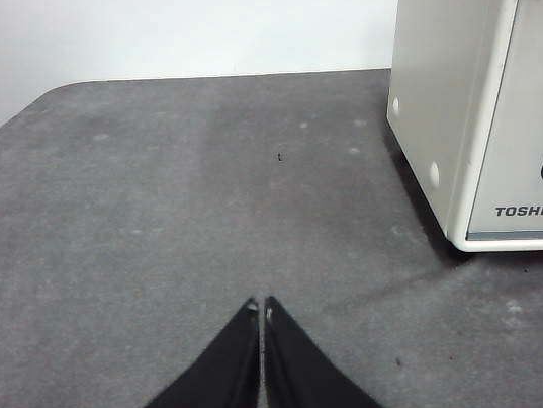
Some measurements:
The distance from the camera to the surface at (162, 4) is 63.6 centimeters.
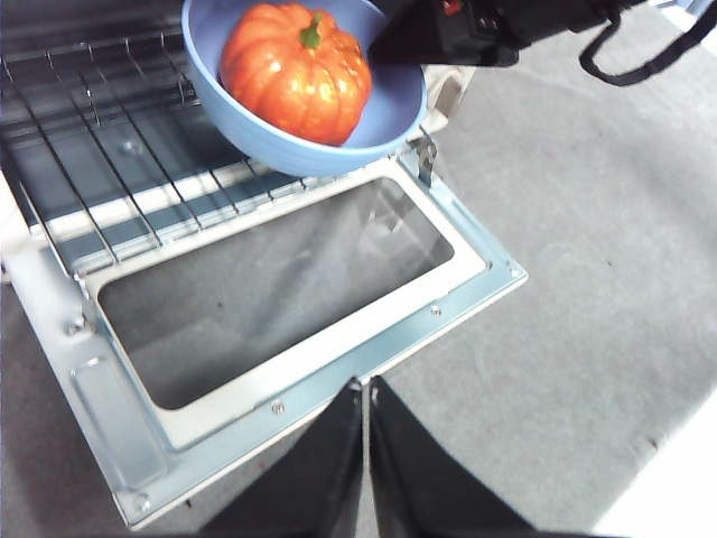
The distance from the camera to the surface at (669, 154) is 58.4 centimeters.
